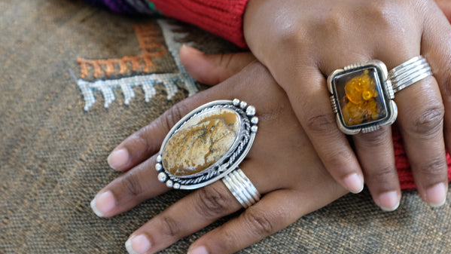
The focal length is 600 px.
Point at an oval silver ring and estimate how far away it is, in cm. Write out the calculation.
Location: (207, 144)
Edge pixels: (159, 180), (254, 108)
Apparent span = √((254 − 159)² + (180 − 108)²) = 119 px
Real span ≈ 6.2 cm
Distance = focal length × real span ÷ apparent span = 600 × 6.2 ÷ 119 = 31.3 cm
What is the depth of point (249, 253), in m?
0.310
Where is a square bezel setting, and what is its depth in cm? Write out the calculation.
Location: (361, 97)
Edge pixels: (358, 65), (366, 131)
Apparent span = √((366 − 358)² + (131 − 65)²) = 66 px
Real span ≈ 3.2 cm
Distance = focal length × real span ÷ apparent span = 600 × 3.2 ÷ 66 = 29.1 cm
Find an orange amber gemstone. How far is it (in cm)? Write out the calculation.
Location: (361, 99)
Edge pixels: (359, 124), (364, 69)
Apparent span = √((364 − 359)² + (124 − 69)²) = 55 px
Real span ≈ 2.6 cm
Distance = focal length × real span ÷ apparent span = 600 × 2.6 ÷ 55 = 28.4 cm
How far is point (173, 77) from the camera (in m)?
0.349
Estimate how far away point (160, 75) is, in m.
0.349
